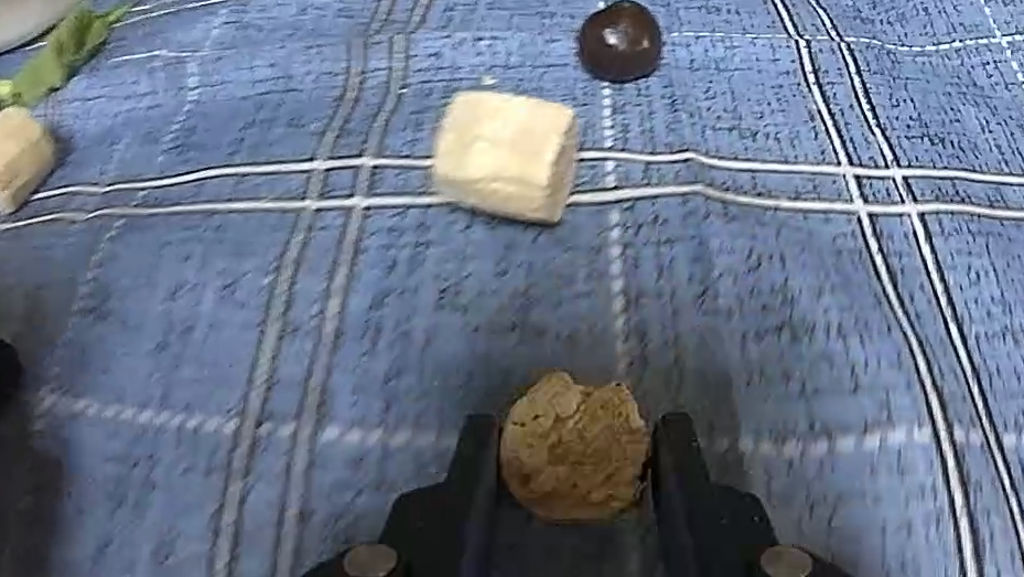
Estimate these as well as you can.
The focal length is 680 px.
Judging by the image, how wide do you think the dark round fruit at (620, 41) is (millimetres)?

25 mm

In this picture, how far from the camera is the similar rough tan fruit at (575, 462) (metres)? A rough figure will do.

0.10 m

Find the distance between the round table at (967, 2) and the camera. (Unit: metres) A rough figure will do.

0.21 m

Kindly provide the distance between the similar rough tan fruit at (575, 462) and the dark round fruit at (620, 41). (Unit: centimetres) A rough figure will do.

13 cm

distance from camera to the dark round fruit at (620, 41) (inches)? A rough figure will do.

7 in

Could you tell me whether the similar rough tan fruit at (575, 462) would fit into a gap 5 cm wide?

yes

